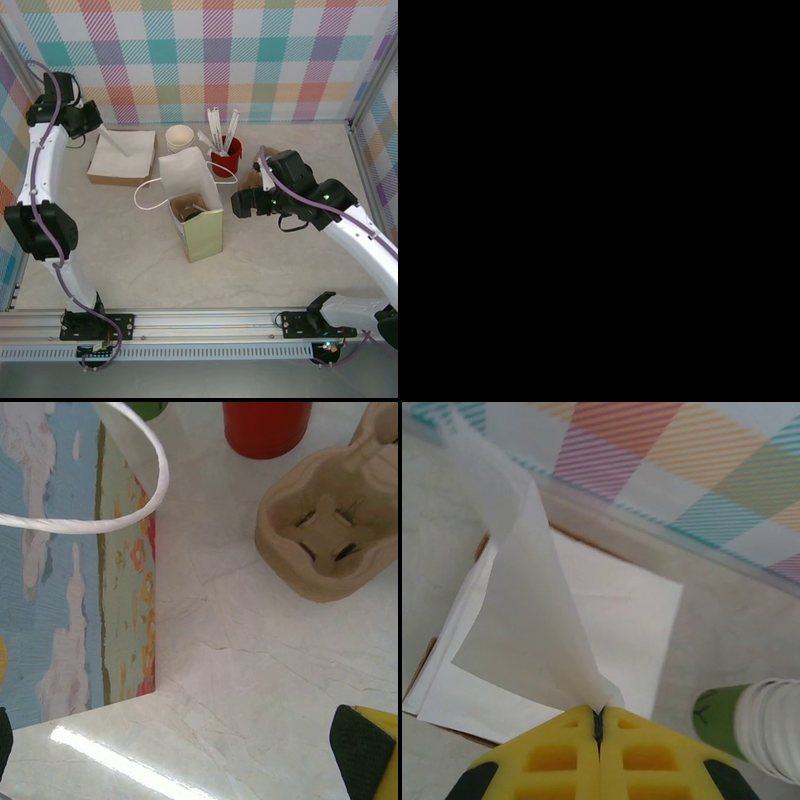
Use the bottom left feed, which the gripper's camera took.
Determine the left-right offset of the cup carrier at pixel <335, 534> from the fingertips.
Around 14.7 centimetres right.
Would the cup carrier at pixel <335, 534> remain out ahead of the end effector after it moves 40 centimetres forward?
no
